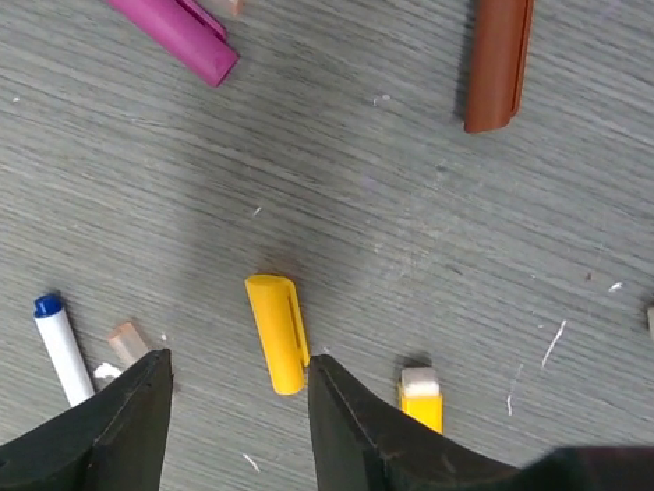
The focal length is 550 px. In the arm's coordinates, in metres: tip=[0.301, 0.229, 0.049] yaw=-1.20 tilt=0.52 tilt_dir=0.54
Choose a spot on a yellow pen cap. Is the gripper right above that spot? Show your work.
Yellow pen cap: pixel (271, 293)
Spot straight below the gripper: (249, 316)
Error right in the picture: about 0.007 m
Error up in the picture: about 0.010 m
Picture right, in the arm's axes = (cos(yaw), sin(yaw)) = (cos(-1.20), sin(-1.20)) = (0.362, -0.932)
Picture up, in the arm's axes = (-sin(yaw), cos(yaw)) = (0.932, 0.362)
Move = error right * picture right + error up * picture up = 0.007 * (0.362, -0.932) + 0.010 * (0.932, 0.362) = (0.012, -0.003) m
Goal = tip + move = (0.301, 0.229) + (0.012, -0.003) = (0.313, 0.226) m
Distance to move = sqrt(0.012^2 + (-0.003)^2) = 0.012 m
Lined up (within 0.02 m)? 0.012 < 0.02, so yes
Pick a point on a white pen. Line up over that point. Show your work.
White pen: pixel (50, 317)
Spot straight below the gripper: (249, 316)
Error right in the picture: about -0.066 m
Error up in the picture: about -0.002 m
Picture right, in the arm's axes = (cos(yaw), sin(yaw)) = (cos(-1.20), sin(-1.20)) = (0.362, -0.932)
Picture up, in the arm's axes = (-sin(yaw), cos(yaw)) = (0.932, 0.362)
Move = error right * picture right + error up * picture up = -0.066 * (0.362, -0.932) + (-0.002) * (0.932, 0.362) = (-0.026, 0.061) m
Goal = tip + move = (0.301, 0.229) + (-0.026, 0.061) = (0.275, 0.290) m
Distance to move = sqrt((-0.026)^2 + 0.061^2) = 0.066 m
Lined up before the move (within 0.02 m)? 0.066 >= 0.02, so no
